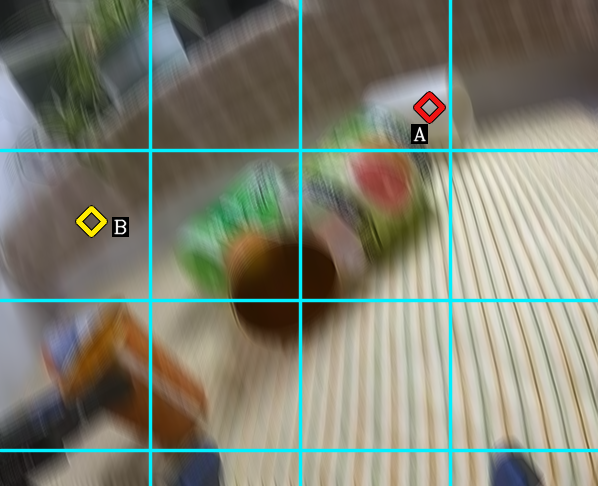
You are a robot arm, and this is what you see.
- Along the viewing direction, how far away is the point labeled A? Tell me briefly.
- 332 millimetres, roughly.
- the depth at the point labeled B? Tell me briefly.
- About 537 millimetres from the camera.
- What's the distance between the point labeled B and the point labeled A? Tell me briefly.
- 477 millimetres
